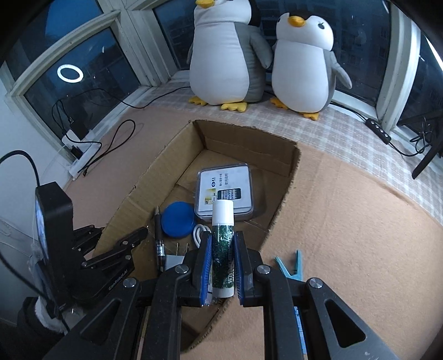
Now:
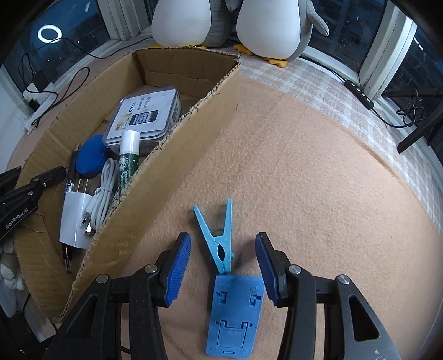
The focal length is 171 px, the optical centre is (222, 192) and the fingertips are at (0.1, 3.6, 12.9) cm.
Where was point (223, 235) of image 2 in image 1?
[297, 274]
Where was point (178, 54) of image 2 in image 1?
[241, 132]
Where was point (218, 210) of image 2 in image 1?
[290, 257]
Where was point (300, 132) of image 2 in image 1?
[338, 188]
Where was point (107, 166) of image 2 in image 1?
[197, 230]
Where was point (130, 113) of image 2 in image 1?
[214, 188]
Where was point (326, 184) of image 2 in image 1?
[357, 227]
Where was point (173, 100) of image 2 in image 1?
[249, 178]
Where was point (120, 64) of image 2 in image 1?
[184, 134]
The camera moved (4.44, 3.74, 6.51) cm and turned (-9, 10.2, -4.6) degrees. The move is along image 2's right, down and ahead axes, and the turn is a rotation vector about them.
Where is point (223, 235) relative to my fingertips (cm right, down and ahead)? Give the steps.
Same point in image 1: (297, 274)
Lens distortion: too large to triangulate
Depth by eye ≈ 11.8 cm
Right of the camera = (x − centre x) × depth ÷ focal length = (223 − 222) × 11.8 ÷ 171 = 0.1 cm
Down from the camera = (y − centre y) × depth ÷ focal length = (235 − 192) × 11.8 ÷ 171 = 3.0 cm
From the fingertips = (right, down, depth) − fingertips = (0.1, 3.0, 11.8) − (0.1, 3.6, 12.9) = (0.0, -0.6, -1.1) cm
Between the fingers? yes
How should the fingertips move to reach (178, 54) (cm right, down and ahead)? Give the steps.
Same point in image 1: (241, 132)
Lens distortion: too large to triangulate
Depth by eye ≈ 13.6 cm
Right of the camera ≈ -4.7 cm
Down from the camera ≈ -14.9 cm
From the fingertips = (right, down, depth) − fingertips = (-4.7, -14.9, 13.6) − (0.1, 3.6, 12.9) = (-4.8, -18.5, 0.7) cm
Between the fingers? no
